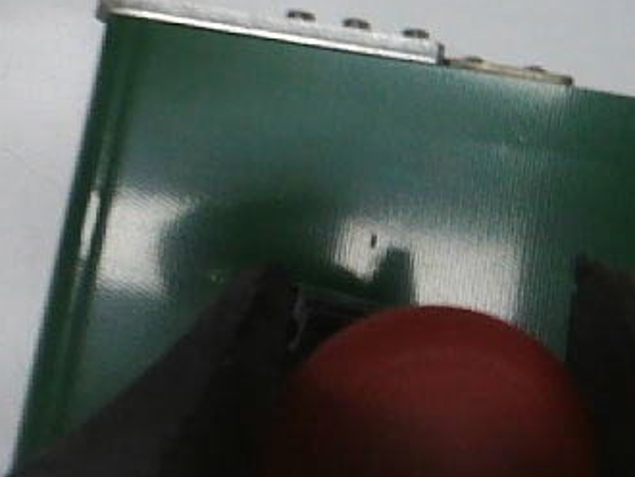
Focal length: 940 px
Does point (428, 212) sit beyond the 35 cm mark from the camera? no
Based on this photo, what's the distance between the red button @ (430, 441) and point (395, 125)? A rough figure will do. I'd say 12 cm.
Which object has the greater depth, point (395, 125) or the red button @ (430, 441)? Point (395, 125), it's more distant.
